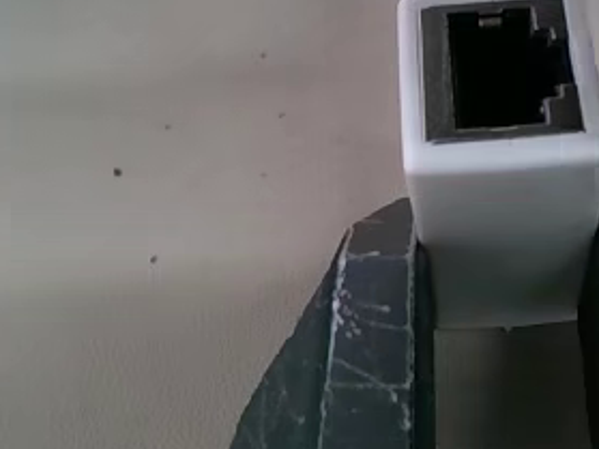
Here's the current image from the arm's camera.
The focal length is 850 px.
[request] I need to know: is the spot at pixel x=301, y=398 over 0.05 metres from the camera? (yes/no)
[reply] yes
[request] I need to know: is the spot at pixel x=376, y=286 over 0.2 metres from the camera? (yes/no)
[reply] no
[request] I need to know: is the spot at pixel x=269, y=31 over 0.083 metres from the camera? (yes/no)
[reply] yes
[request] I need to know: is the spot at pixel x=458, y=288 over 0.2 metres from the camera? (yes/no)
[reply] no
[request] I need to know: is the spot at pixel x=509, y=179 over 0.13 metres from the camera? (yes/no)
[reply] no
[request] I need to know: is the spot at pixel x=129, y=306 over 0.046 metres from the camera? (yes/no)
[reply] yes
